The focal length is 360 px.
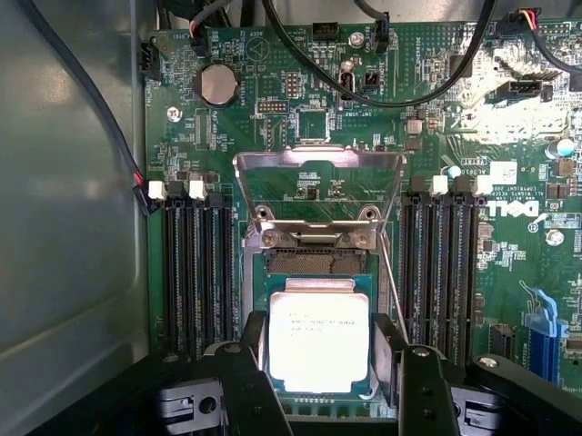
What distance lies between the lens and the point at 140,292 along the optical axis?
0.190 metres

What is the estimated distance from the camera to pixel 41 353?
123 mm

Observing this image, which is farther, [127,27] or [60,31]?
[127,27]

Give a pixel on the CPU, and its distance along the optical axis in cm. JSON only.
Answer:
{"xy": [318, 341], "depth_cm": 14.0}

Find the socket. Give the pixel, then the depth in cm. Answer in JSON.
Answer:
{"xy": [314, 262], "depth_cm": 18.2}

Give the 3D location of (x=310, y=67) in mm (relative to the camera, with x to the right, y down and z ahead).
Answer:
(9, -69, 159)

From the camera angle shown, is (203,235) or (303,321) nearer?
(303,321)

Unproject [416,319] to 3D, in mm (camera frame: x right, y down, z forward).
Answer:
(64, 50, 183)

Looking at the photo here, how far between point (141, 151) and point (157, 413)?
138mm

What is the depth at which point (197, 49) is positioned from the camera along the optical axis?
176mm

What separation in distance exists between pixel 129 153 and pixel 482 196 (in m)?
0.170

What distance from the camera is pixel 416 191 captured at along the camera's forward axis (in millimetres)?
164

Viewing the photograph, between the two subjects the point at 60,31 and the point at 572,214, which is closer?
the point at 60,31

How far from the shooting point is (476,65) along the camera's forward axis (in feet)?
0.579

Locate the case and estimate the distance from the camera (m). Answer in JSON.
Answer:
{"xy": [73, 227], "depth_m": 0.138}

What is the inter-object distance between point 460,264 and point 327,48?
0.422 feet

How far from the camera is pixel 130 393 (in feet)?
0.277

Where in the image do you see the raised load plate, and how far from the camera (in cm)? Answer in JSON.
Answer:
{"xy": [318, 195], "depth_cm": 18.6}

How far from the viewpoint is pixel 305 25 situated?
0.181 metres

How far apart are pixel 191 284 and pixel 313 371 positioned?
0.082 metres

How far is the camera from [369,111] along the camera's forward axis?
18.1 cm
